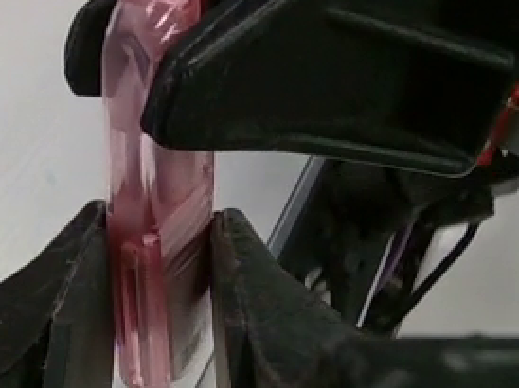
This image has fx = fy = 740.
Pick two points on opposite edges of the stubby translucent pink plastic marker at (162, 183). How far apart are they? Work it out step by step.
Actual size: about 1.9 cm
Endpoints: (111, 185), (213, 182)
Apparent size = sqrt((213 - 111)^2 + (185 - 182)^2) = 102 px
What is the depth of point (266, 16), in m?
0.118
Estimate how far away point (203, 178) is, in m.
0.131
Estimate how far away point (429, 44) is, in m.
0.143
